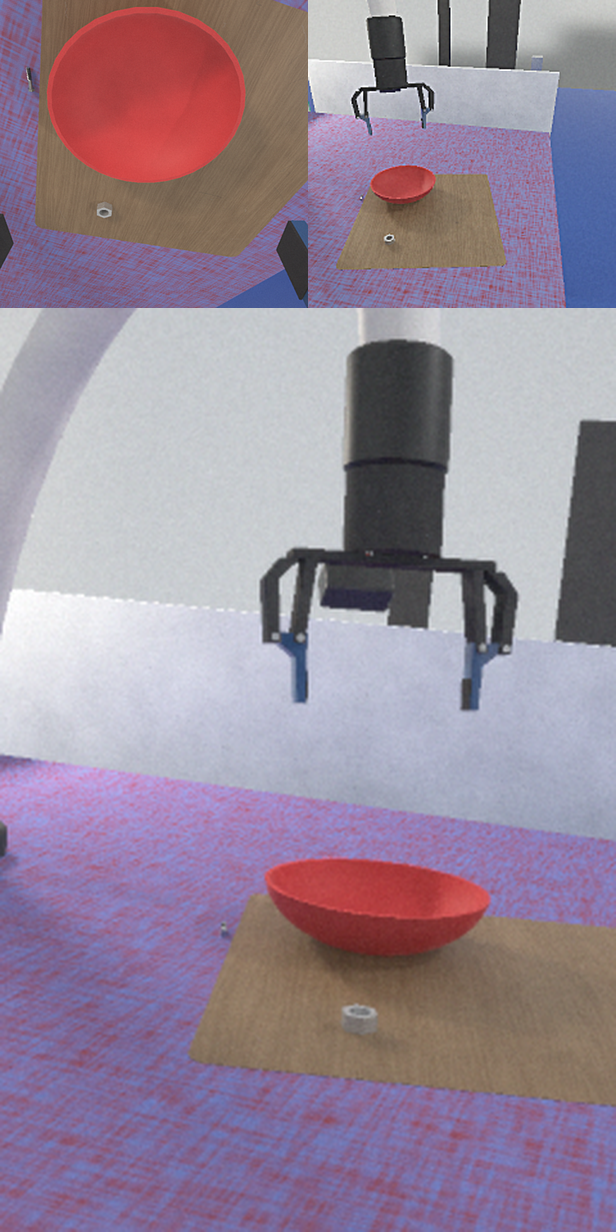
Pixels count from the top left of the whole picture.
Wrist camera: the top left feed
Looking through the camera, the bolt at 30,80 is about 206 mm away.
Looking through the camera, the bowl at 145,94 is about 215 mm away.
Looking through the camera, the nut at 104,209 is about 310 mm away.
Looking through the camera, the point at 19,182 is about 279 mm away.
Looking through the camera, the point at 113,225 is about 329 mm away.
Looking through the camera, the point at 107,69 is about 201 mm away.
